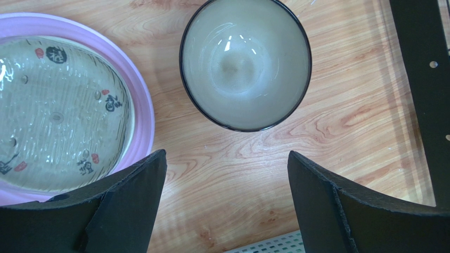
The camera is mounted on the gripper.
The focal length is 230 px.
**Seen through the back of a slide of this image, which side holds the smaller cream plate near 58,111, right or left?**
right

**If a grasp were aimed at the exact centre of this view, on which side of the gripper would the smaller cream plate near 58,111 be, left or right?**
left

